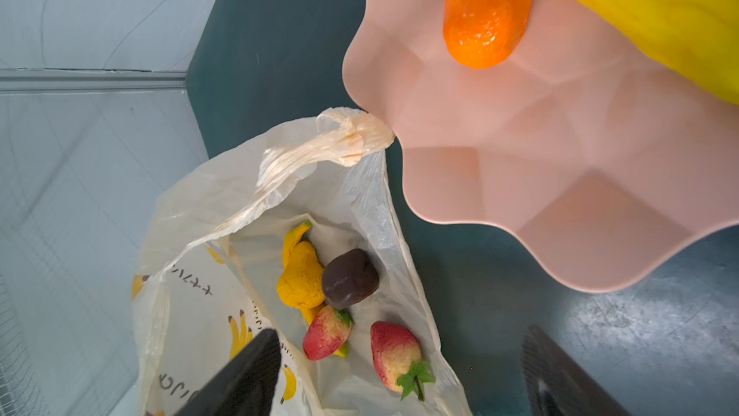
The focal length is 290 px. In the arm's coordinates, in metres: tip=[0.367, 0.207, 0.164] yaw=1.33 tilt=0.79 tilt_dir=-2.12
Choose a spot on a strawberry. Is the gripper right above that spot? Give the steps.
Strawberry: pixel (401, 367)
Where the gripper would land: (545, 214)
Gap right in the picture ~ -0.102 m
Gap up in the picture ~ -0.167 m
Picture right, in the arm's axes = (cos(yaw), sin(yaw)) = (cos(1.33), sin(1.33)) = (0.238, 0.971)
Picture up, in the arm's axes = (-sin(yaw), cos(yaw)) = (-0.971, 0.238)
Move = gap right * picture right + gap up * picture up = -0.102 * (0.238, 0.971) + (-0.167) * (-0.971, 0.238) = (0.138, -0.139) m
New position = tip + move = (0.367, 0.207) + (0.138, -0.139) = (0.505, 0.068) m
Distance to move = sqrt(0.138**2 + (-0.139)**2) = 0.196 m
Lined up (within 0.02 m)? 0.196 >= 0.02, so no
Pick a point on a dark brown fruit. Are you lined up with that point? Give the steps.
Dark brown fruit: pixel (350, 272)
Where the gripper would land: (545, 214)
Gap right in the picture ~ -0.173 m
Gap up in the picture ~ -0.096 m
Picture right, in the arm's axes = (cos(yaw), sin(yaw)) = (cos(1.33), sin(1.33)) = (0.238, 0.971)
Picture up, in the arm's axes = (-sin(yaw), cos(yaw)) = (-0.971, 0.238)
Move = gap right * picture right + gap up * picture up = -0.173 * (0.238, 0.971) + (-0.096) * (-0.971, 0.238) = (0.052, -0.191) m
New position = tip + move = (0.367, 0.207) + (0.052, -0.191) = (0.419, 0.016) m
Distance to move = sqrt(0.052**2 + (-0.191)**2) = 0.198 m
Lined up (within 0.02 m)? 0.198 >= 0.02, so no
